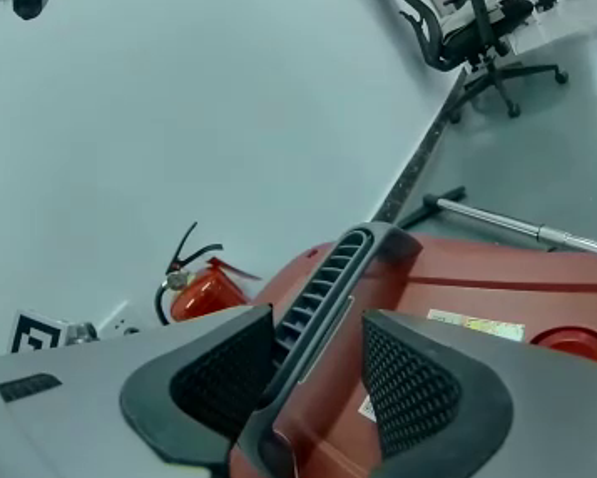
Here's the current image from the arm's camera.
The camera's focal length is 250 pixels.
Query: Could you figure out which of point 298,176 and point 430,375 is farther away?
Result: point 298,176
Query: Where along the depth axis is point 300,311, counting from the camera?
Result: 117 mm
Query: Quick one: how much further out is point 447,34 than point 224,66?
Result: 218 mm
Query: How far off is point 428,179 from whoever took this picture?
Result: 961 mm
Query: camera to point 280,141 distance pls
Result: 653 mm
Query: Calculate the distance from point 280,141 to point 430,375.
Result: 667 mm
